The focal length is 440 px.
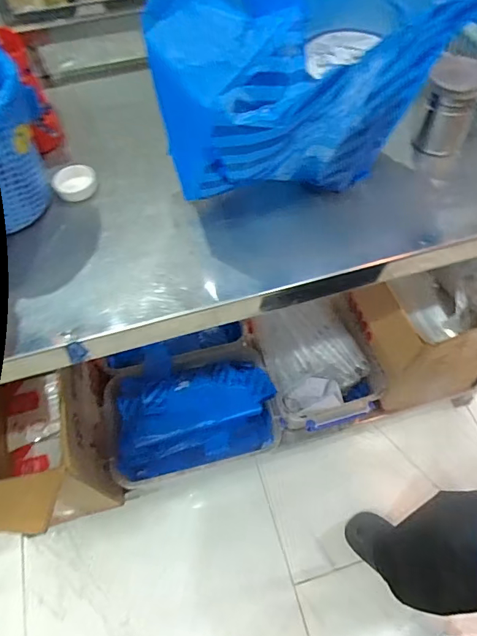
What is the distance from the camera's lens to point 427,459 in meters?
1.131

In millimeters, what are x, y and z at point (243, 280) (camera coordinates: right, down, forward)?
(5, -41, 479)

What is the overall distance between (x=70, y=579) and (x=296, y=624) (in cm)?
51.6

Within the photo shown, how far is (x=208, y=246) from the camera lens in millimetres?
506

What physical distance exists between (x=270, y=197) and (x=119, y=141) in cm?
22.4

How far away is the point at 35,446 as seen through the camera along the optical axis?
97.0 cm

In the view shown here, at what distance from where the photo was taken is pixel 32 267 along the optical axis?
508 mm

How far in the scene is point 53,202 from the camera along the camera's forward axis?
559mm

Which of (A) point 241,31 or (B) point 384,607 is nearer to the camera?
(A) point 241,31

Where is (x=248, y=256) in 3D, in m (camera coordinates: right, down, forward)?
(0.011, -0.069, 0.496)

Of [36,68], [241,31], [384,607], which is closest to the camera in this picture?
[241,31]

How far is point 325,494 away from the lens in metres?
1.075

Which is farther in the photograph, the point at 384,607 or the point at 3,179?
the point at 384,607

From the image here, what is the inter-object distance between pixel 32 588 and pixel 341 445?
2.599 feet

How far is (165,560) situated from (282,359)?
1.801 ft

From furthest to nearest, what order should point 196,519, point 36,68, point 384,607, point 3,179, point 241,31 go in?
point 196,519 → point 384,607 → point 36,68 → point 3,179 → point 241,31

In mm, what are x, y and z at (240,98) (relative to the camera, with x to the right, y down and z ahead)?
(1, -173, 349)

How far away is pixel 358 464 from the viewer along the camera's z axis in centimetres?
110.3

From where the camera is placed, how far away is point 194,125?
1.262 feet

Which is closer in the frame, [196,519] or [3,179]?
[3,179]

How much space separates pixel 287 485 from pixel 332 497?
0.111m

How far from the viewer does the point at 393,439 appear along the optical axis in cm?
116.2

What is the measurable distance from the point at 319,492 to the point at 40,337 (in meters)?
0.845
